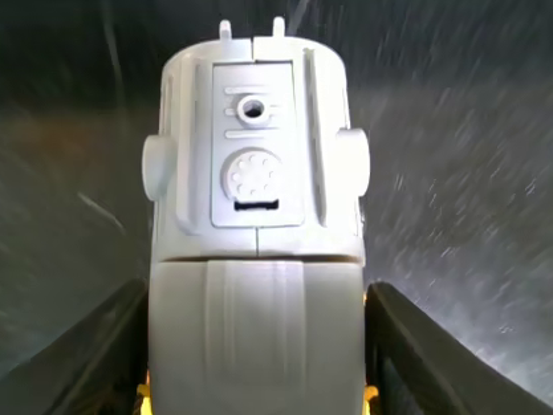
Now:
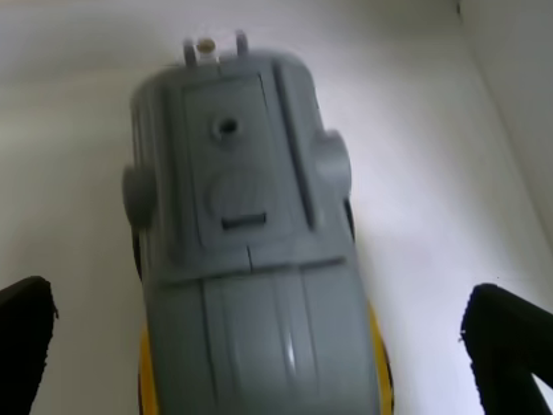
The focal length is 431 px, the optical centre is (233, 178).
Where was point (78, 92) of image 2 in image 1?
out of view
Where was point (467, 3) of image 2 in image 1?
out of view
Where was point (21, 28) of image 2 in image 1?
out of view
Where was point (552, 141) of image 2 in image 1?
out of view
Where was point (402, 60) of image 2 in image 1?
out of view
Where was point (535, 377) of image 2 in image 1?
on the gripper
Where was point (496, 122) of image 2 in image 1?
out of view
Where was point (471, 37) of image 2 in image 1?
out of view
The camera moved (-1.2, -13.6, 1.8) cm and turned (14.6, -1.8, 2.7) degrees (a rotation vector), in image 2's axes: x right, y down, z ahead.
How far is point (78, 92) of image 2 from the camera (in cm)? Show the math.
Match in image 1: out of view, so can't triangulate
Estimated depth: about 17.1 cm
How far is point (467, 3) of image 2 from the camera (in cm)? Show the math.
Match in image 1: out of view, so can't triangulate
Estimated depth: about 17.6 cm
